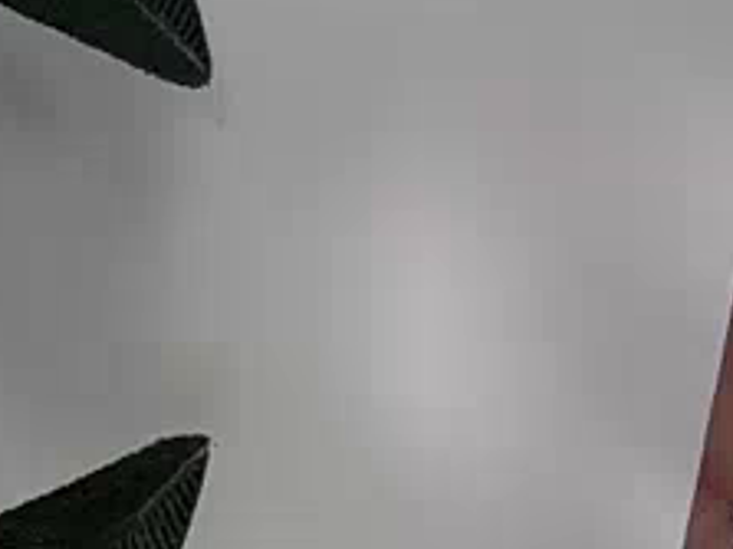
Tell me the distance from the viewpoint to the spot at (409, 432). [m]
approx. 0.332 meters

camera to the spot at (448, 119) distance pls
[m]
approx. 0.280 meters

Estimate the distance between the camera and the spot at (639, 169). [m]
approx. 0.367 meters

